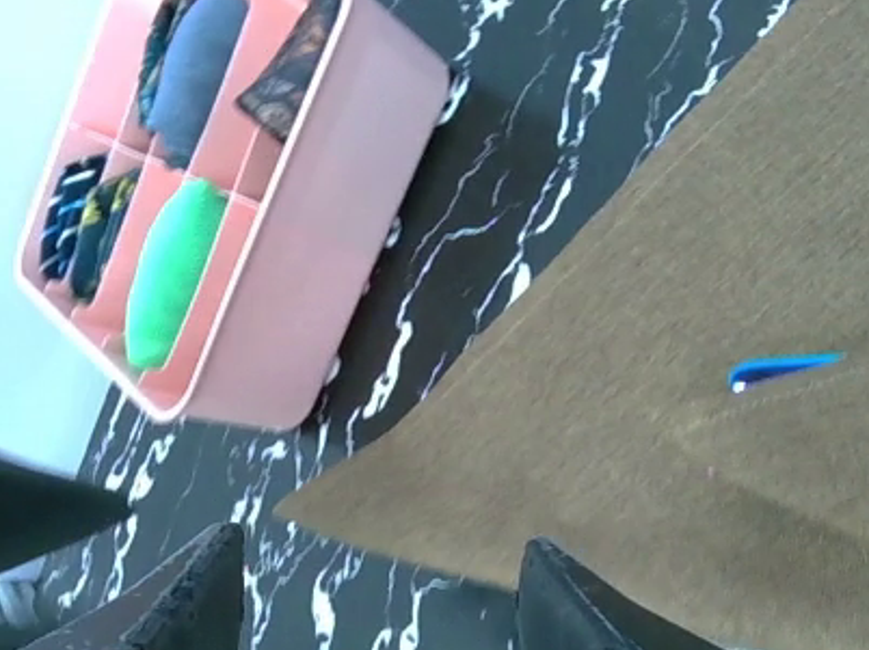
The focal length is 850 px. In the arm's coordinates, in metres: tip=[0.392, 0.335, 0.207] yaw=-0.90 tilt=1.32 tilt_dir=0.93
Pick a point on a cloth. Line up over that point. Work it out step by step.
Cloth: at (854, 517)
Going straight down, the gripper lands at: (784, 633)
Error right in the image ≈ 0.028 m
Error up in the image ≈ 0.034 m
Image right, in the arm's axes = (cos(yaw), sin(yaw)) = (cos(-0.90), sin(-0.90)) = (0.622, -0.783)
Image up, in the arm's axes = (-sin(yaw), cos(yaw)) = (0.783, 0.622)
Move = error right * image right + error up * image up = 0.028 * (0.622, -0.783) + 0.034 * (0.783, 0.622) = (0.044, -0.001) m
Goal = tip + move = (0.392, 0.335) + (0.044, -0.001) = (0.436, 0.334) m
Length of the move = sqrt(0.044^2 + (-0.001)^2) = 0.044 m
Lined up before moving (within 0.02 m)? 0.044 >= 0.02, so no
